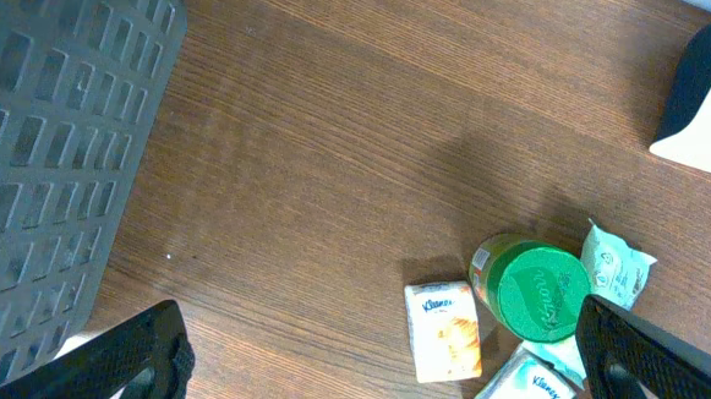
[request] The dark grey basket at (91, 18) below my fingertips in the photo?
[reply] no
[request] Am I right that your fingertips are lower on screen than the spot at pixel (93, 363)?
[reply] no
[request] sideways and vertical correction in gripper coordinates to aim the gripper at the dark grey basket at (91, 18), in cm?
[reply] left 16.8cm, then up 5.6cm
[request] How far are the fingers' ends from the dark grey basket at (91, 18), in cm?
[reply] approx. 24.7cm
